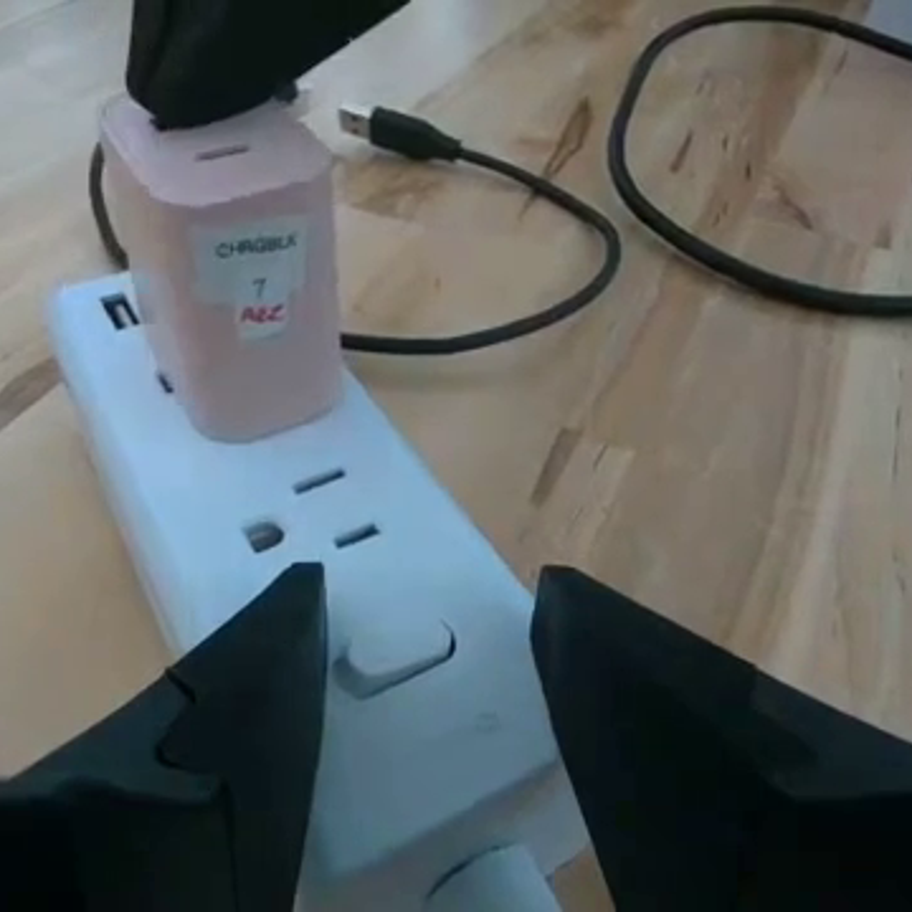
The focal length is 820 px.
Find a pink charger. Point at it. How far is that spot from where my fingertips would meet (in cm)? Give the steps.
Where the fingertips would meet: at (434, 606), depth ~ 11.0 cm
Pink charger: at (226, 203), depth ~ 11.0 cm
Ahead = object depth - fingertip depth = 11.0 - 11.0 = 0.0 cm
Right of the fingertips ~ -2.8 cm
Down from the fingertips ~ -5.4 cm
Straight-line distance = sqrt(ahead**2 + right**2 + down**2) = sqrt(0.0**2 + (-2.8)**2 + (-5.4)**2) = 6.1 cm
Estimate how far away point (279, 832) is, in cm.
7.7
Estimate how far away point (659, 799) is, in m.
0.07
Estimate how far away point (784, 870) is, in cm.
5.4
